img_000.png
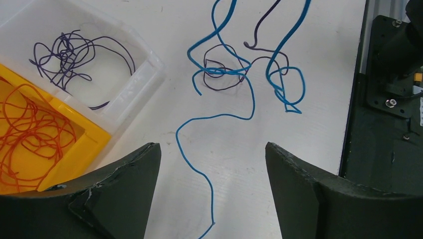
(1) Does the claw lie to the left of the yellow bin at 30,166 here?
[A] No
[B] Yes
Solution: A
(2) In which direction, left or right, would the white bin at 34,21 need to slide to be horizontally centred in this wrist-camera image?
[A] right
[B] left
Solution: A
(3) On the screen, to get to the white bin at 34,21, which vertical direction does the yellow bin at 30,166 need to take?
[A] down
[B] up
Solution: B
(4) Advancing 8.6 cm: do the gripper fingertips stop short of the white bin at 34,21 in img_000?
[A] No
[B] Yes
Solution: B
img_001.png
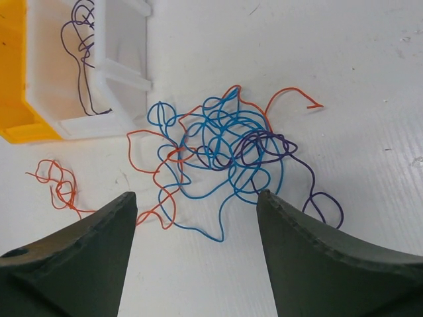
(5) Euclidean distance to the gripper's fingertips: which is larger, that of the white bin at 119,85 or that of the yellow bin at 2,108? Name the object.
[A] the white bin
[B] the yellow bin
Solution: B
